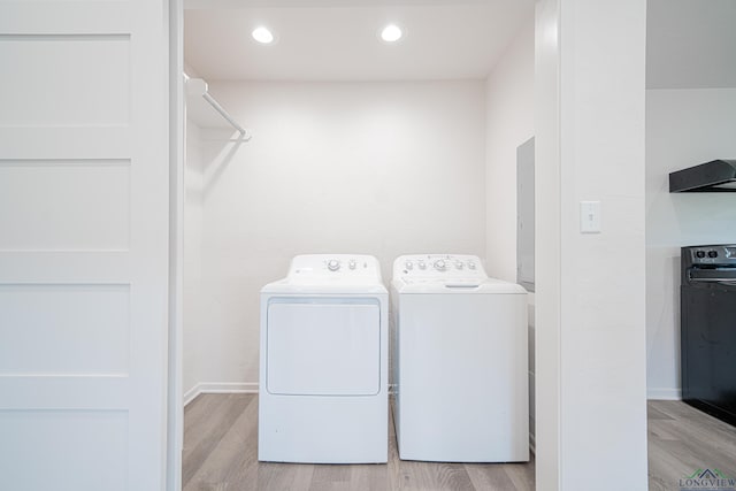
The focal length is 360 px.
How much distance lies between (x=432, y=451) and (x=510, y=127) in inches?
76.2

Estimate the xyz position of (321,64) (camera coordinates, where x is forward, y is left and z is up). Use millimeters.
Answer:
(2547, 328, 1271)

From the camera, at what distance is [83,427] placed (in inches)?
47.9

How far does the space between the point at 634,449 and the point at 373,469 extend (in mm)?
1116

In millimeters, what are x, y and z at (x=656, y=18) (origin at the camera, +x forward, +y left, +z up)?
(1915, -1525, 1199)

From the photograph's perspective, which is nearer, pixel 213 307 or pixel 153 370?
pixel 153 370

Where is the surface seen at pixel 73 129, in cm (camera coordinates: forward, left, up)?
(122, 99, 39)

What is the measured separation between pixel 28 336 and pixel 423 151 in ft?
7.99

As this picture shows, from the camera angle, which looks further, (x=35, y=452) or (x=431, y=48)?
(x=431, y=48)

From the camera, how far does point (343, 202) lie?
9.08ft

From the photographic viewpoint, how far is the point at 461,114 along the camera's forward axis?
9.05ft

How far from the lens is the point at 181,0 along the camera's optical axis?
1.31 metres

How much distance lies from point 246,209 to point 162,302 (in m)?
1.64

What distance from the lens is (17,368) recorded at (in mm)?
1224

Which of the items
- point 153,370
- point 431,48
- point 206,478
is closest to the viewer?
point 153,370

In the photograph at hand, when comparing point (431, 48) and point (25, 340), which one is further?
point (431, 48)

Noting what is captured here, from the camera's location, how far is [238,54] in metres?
2.43

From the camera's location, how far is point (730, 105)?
2654mm

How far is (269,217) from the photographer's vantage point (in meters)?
2.77

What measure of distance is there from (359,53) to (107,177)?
177 centimetres

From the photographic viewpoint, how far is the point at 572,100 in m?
1.28

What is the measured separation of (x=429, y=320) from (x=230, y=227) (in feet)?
5.72

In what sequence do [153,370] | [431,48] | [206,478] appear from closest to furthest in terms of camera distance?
1. [153,370]
2. [206,478]
3. [431,48]
